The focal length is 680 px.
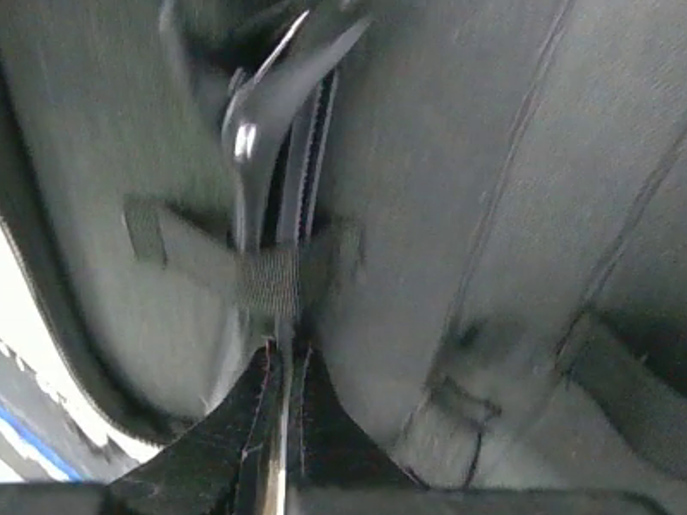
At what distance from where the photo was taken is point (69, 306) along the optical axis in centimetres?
21.9

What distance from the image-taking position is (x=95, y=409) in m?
0.246

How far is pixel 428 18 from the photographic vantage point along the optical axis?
0.108 metres

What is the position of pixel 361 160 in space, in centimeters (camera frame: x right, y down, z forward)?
(0.3, -1.8, 12.9)

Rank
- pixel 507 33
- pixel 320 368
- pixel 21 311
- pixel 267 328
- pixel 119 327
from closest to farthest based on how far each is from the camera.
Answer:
1. pixel 507 33
2. pixel 320 368
3. pixel 267 328
4. pixel 119 327
5. pixel 21 311

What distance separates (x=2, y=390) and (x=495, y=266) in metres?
0.254

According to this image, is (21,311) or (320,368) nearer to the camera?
(320,368)

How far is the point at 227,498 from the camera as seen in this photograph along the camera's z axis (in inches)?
2.70

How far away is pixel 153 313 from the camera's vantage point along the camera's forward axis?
196 millimetres

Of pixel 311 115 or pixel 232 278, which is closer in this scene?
pixel 311 115

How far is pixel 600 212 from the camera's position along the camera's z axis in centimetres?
11.2

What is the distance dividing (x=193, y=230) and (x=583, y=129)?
0.299ft

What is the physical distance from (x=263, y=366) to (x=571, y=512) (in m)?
0.098

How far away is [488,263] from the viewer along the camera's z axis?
12.9cm

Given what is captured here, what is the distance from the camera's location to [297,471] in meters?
0.080

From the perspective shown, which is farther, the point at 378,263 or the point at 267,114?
the point at 378,263

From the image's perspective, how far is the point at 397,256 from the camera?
0.456ft

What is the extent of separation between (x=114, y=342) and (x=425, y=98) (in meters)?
0.147

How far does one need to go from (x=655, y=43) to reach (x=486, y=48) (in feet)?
0.078

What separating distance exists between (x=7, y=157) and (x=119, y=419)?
107 millimetres

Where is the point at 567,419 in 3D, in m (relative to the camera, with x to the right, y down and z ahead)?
(0.046, 0.033, 0.139)

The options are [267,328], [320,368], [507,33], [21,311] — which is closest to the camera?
[507,33]

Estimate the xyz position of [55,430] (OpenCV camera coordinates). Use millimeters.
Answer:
(-128, 77, 293)
